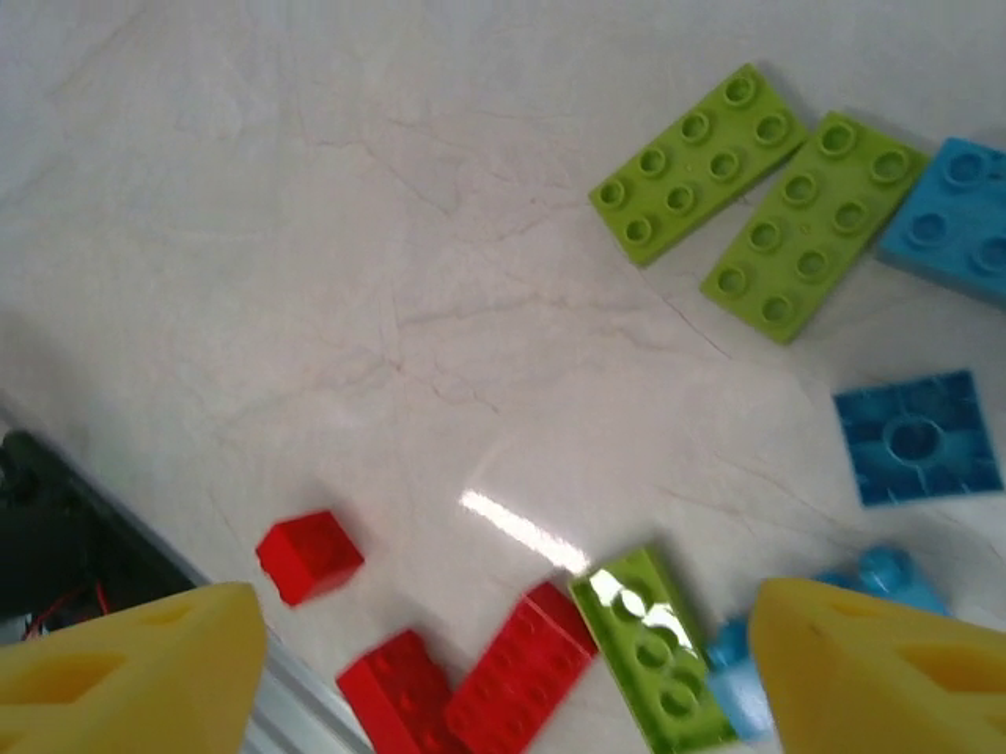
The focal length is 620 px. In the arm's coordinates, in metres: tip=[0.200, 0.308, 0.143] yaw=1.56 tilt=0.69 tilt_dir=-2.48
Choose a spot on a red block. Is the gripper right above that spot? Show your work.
Red block: at (543, 647)
Going straight down, the gripper lands at: (680, 501)
Offset right in the image ≈ -0.044 m
Offset up in the image ≈ -0.050 m
Image right, in the arm's axes = (cos(yaw), sin(yaw)) = (cos(1.56), sin(1.56)) = (0.011, 1.000)
Image up, in the arm's axes = (-sin(yaw), cos(yaw)) = (-1.000, 0.011)
Move = offset right × image right + offset up × image up = -0.044 × (0.011, 1.000) + (-0.050) × (-1.000, 0.011) = (0.050, -0.045) m
Target = tip + move = (0.200, 0.308) + (0.050, -0.045) = (0.250, 0.263) m
Length of the move = √(0.050² + (-0.045)²) = 0.067 m
Lined up (within 0.02 m)? 0.067 ≥ 0.02, so no
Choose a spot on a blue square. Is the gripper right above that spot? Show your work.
Blue square: at (917, 439)
Going straight down, the gripper lands at: (680, 501)
Offset right in the image ≈ 0.066 m
Offset up in the image ≈ 0.022 m
Image right, in the arm's axes = (cos(yaw), sin(yaw)) = (cos(1.56), sin(1.56)) = (0.011, 1.000)
Image up, in the arm's axes = (-sin(yaw), cos(yaw)) = (-1.000, 0.011)
Move = offset right × image right + offset up × image up = 0.066 × (0.011, 1.000) + 0.022 × (-1.000, 0.011) = (-0.021, 0.066) m
Target = tip + move = (0.200, 0.308) + (-0.021, 0.066) = (0.179, 0.374) m
Length of the move = √((-0.021)² + 0.066²) = 0.069 m
Lined up (within 0.02 m)? 0.069 ≥ 0.02, so no
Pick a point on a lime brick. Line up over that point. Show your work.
Lime brick: at (742, 129)
Going straight down, the gripper lands at: (680, 501)
Offset right in the image ≈ 0.026 m
Offset up in the image ≈ 0.117 m
Image right, in the arm's axes = (cos(yaw), sin(yaw)) = (cos(1.56), sin(1.56)) = (0.011, 1.000)
Image up, in the arm's axes = (-sin(yaw), cos(yaw)) = (-1.000, 0.011)
Move = offset right × image right + offset up × image up = 0.026 × (0.011, 1.000) + 0.117 × (-1.000, 0.011) = (-0.117, 0.027) m
Target = tip + move = (0.200, 0.308) + (-0.117, 0.027) = (0.083, 0.335) m
Length of the move = √((-0.117)² + 0.027²) = 0.120 m
Lined up already (within 0.02 m)? 0.120 ≥ 0.02, so no
